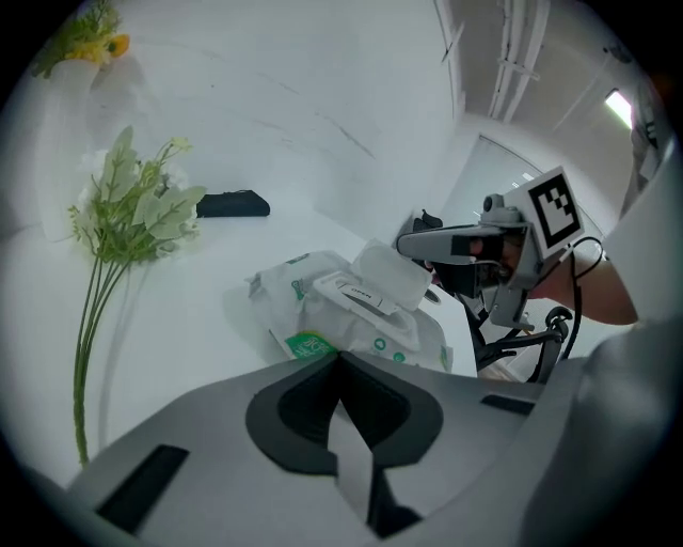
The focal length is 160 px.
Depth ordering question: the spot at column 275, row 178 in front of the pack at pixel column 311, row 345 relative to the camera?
no

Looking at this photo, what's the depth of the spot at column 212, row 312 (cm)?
11.6

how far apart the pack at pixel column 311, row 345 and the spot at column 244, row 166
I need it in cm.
42.5

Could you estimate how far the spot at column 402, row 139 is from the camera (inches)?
28.1

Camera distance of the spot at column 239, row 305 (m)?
0.137

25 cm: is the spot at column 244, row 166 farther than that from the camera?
yes

